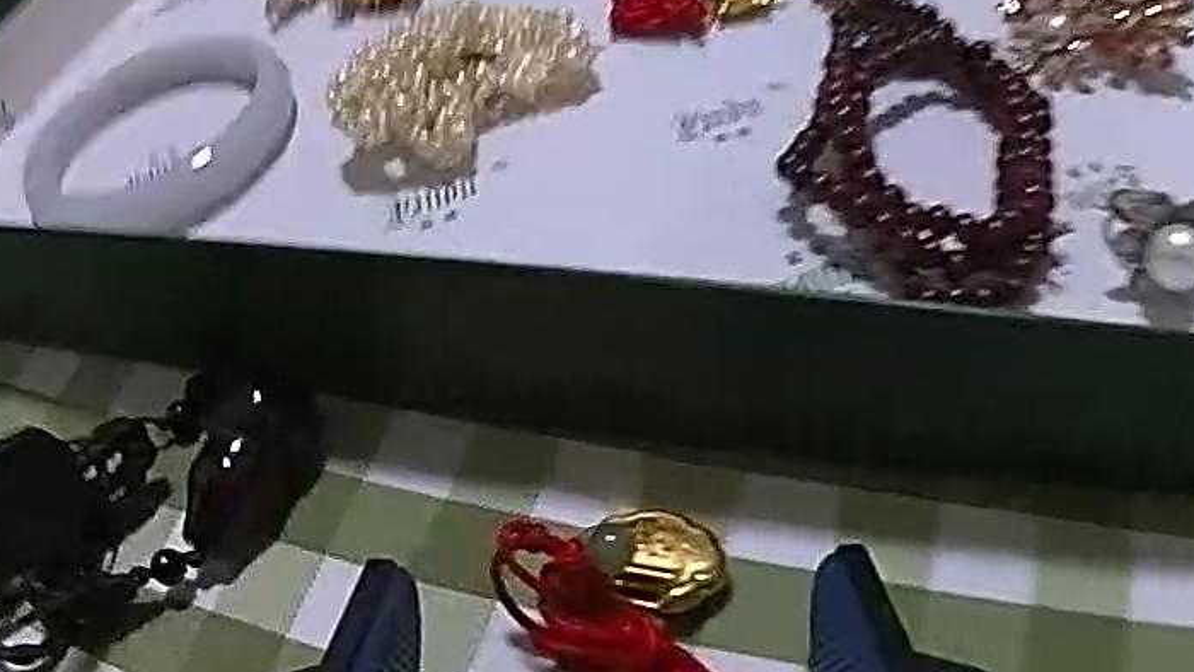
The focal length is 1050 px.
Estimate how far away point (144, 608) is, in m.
0.149
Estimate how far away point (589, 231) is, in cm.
19.0
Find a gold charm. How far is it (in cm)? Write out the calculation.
Position in the image: (666, 561)
Endpoints: (637, 511), (690, 616)
Apparent span = √((690 - 637)² + (616 - 511)²) = 118 px
Actual span ≈ 1.6 cm
Depth = focal length × actual span / apparent span = 1050 × 1.6 / 118 = 14.2 cm
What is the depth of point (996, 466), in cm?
14.1
